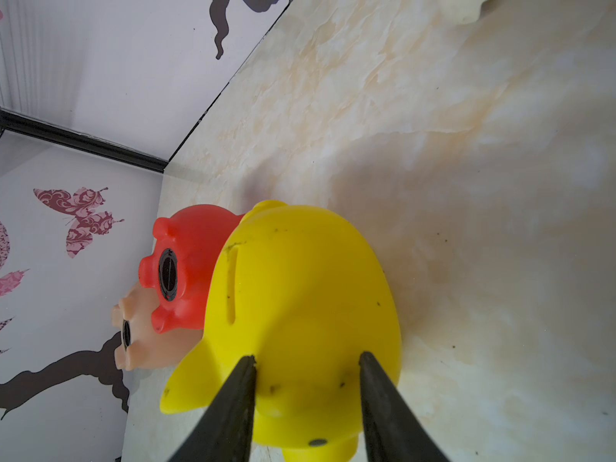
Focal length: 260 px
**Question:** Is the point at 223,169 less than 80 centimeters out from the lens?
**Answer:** yes

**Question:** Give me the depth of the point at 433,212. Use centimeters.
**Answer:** 16.0 centimeters

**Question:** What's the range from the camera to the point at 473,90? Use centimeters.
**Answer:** 15.3 centimeters

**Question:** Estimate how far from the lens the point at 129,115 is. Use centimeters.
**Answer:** 61.1 centimeters

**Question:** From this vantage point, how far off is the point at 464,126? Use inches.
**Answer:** 6.1 inches

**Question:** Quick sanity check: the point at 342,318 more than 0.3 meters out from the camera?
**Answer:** no

